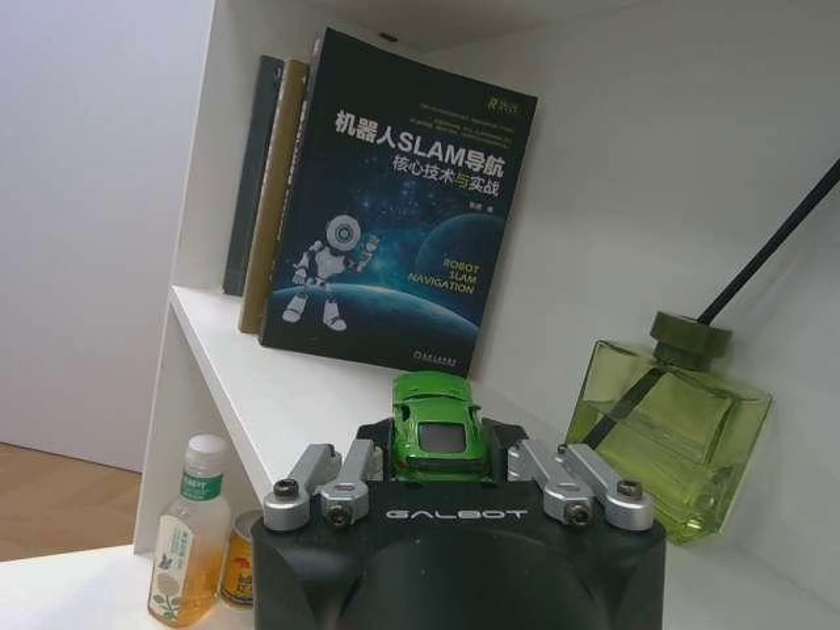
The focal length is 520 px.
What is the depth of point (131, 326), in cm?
183.5
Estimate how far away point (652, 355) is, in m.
0.310
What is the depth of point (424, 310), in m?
0.455
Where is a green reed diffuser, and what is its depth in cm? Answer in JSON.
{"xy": [675, 425], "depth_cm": 28.2}
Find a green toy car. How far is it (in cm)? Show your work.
Pixel: (439, 439)
Edges: (394, 426), (479, 426)
Size in the image = 479 - 394 = 85 px
Physical size ≈ 3.4 cm
Depth = focal length * physical size / size in the image = 520 * 3.4 / 85 = 20.8 cm
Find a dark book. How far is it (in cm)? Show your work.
Pixel: (412, 147)
Edges: (356, 360), (428, 67)
Size in the image = sqrt((428 - 356)^2 + (360 - 67)^2) = 302 px
Physical size ≈ 25.4 cm
Depth = focal length * physical size / size in the image = 520 * 25.4 / 302 = 43.7 cm
